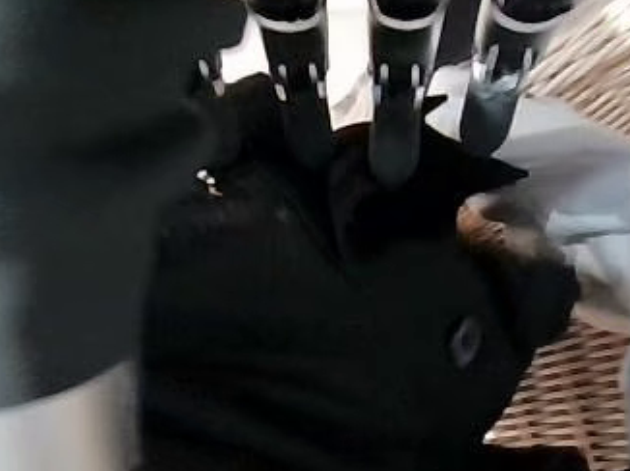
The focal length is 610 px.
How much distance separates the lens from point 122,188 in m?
0.06

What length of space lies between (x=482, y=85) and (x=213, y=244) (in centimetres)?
7.6

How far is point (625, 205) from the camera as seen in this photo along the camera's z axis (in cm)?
20.3

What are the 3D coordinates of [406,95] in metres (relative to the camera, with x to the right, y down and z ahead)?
(0.023, -0.035, 0.162)

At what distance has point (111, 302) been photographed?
0.07 metres

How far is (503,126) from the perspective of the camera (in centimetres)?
17.1

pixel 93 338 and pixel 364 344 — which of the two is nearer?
pixel 93 338

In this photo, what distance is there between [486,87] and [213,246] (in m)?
0.08

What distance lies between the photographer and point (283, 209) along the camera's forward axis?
6.49 inches

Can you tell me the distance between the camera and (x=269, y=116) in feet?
0.58

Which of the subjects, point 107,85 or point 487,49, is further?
point 487,49

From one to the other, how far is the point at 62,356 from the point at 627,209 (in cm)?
18.9

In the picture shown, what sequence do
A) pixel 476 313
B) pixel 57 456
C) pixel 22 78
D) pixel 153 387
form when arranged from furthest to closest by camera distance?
pixel 476 313, pixel 153 387, pixel 57 456, pixel 22 78

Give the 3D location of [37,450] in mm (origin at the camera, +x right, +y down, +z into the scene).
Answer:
(-33, 26, 70)

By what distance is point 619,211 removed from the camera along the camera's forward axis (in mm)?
203

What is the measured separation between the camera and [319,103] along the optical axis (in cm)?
16.7

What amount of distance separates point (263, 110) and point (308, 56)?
25 millimetres
